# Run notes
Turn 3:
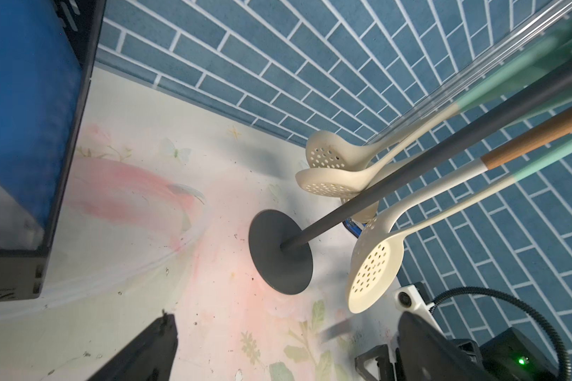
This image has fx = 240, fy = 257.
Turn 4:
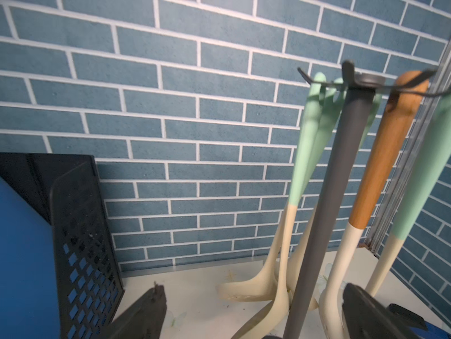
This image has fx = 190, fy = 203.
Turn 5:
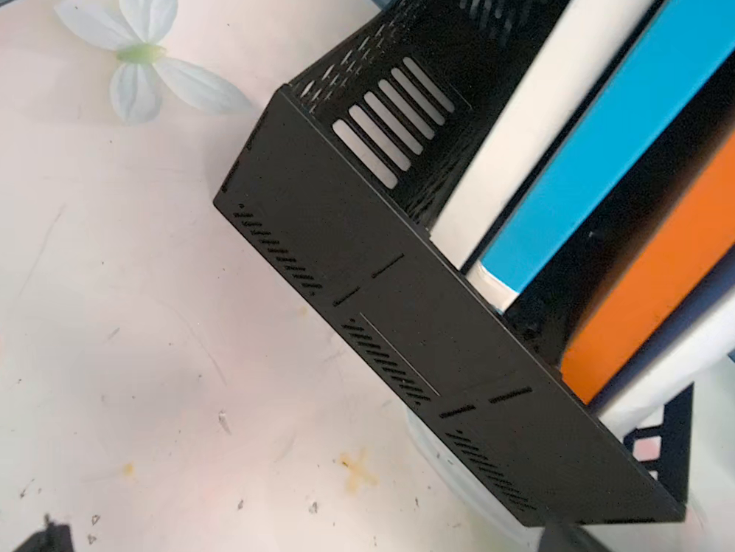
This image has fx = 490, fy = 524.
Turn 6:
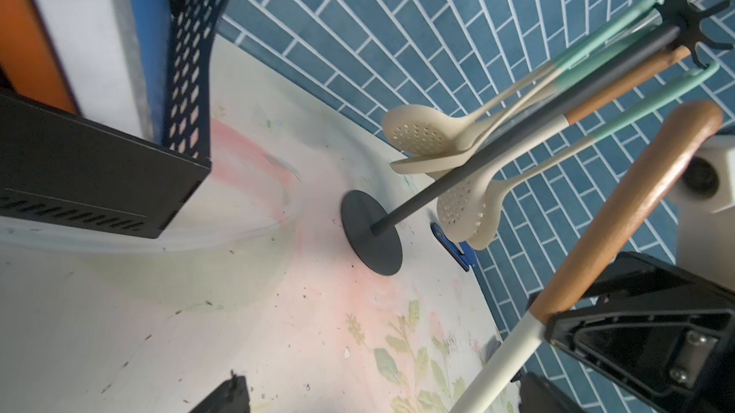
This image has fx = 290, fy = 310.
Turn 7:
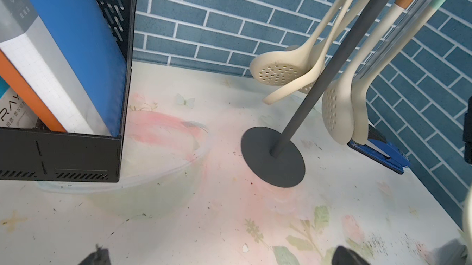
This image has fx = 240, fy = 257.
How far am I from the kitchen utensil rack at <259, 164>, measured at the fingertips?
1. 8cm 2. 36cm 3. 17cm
2
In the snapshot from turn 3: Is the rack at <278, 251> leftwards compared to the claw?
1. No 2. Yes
2
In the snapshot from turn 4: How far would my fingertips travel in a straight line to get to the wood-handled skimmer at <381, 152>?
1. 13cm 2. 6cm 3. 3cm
1
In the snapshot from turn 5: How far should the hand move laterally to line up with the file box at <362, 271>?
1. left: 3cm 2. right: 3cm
2
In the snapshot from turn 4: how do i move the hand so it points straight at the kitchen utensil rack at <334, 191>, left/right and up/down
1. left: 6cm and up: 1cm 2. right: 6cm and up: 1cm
2
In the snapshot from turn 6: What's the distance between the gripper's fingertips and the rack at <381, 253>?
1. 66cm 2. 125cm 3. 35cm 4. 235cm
3
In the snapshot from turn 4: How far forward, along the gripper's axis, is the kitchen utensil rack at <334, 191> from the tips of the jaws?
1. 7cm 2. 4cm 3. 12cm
1
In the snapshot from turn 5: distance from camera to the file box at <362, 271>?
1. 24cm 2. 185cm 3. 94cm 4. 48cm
1
